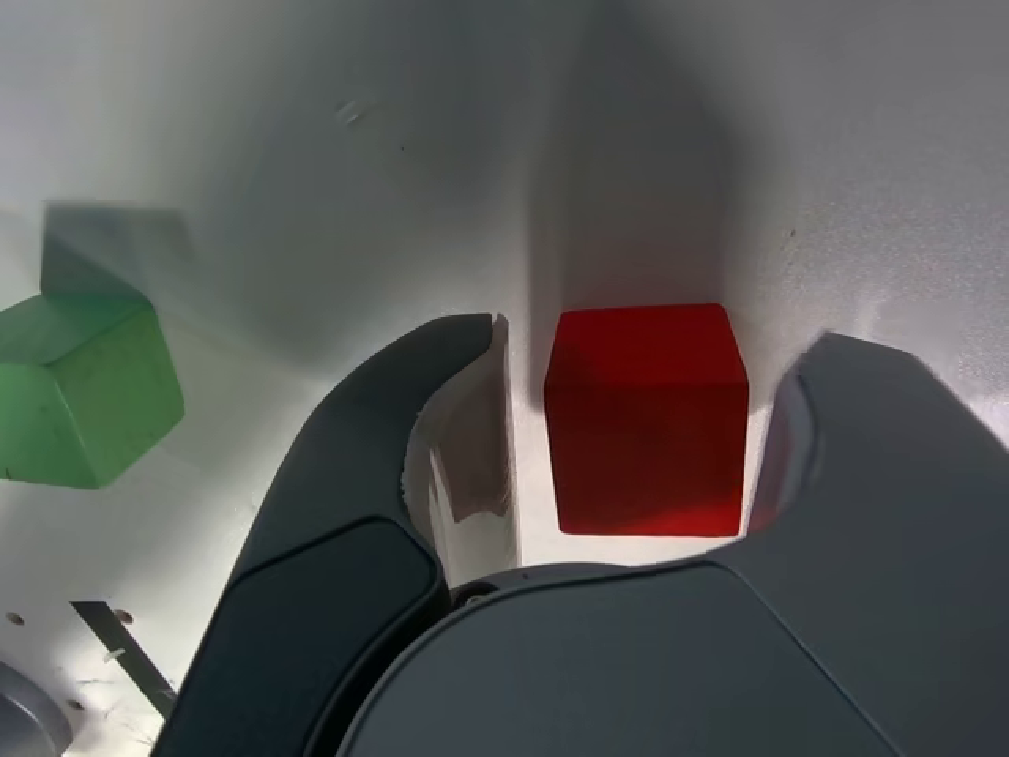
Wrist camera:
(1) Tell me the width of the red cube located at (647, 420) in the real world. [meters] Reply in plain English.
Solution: The breadth of the red cube located at (647, 420) is about 0.038 meters.
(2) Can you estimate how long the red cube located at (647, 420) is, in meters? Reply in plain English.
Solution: The maximum extent of the red cube located at (647, 420) is roughly 0.055 meters.
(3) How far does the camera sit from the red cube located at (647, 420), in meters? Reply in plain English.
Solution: The range from the camera to the red cube located at (647, 420) is 0.119 meters.
